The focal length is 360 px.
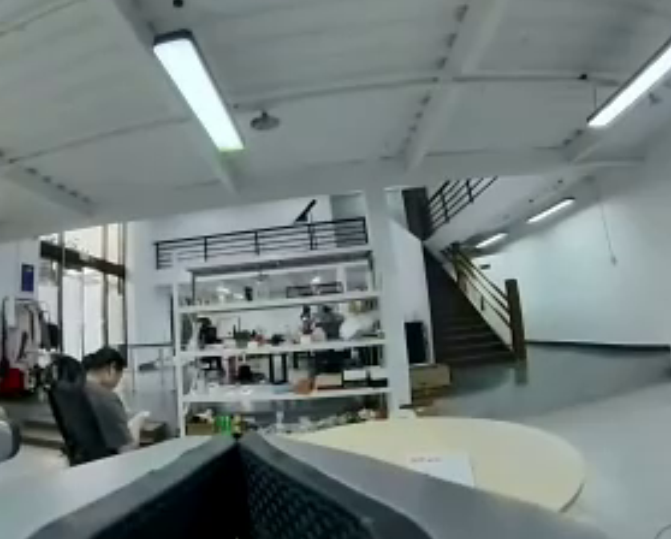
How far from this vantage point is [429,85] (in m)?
2.689

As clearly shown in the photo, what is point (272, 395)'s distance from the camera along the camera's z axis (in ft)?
10.174

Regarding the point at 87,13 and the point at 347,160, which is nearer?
the point at 87,13

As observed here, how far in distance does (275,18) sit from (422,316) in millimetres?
4596

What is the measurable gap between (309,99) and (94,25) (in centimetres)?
163.6

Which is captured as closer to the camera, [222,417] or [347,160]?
[222,417]

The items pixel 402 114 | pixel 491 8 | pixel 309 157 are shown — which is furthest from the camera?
pixel 309 157

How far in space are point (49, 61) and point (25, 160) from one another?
150.6cm

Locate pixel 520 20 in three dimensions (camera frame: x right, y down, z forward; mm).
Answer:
(1287, -1579, 2068)

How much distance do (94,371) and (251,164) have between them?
107.35 inches

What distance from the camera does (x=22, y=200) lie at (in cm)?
326.7

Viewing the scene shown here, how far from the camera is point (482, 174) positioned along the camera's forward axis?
4133 millimetres

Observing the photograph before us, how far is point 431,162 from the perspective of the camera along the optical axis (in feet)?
13.425

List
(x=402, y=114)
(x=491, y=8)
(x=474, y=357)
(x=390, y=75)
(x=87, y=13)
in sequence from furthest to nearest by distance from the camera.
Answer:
(x=474, y=357), (x=402, y=114), (x=390, y=75), (x=491, y=8), (x=87, y=13)

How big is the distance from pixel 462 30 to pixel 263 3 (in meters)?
1.248

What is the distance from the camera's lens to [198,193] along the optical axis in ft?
12.791

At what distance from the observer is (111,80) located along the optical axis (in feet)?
6.349

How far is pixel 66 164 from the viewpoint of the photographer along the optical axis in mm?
2812

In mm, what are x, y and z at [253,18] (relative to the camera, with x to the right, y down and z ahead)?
(-400, -1435, 1767)

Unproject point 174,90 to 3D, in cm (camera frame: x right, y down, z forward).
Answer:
(-97.9, -115.6, 198.5)

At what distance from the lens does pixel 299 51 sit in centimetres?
213.9

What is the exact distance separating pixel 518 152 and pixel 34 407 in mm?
6947

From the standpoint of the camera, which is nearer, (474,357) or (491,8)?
(491,8)
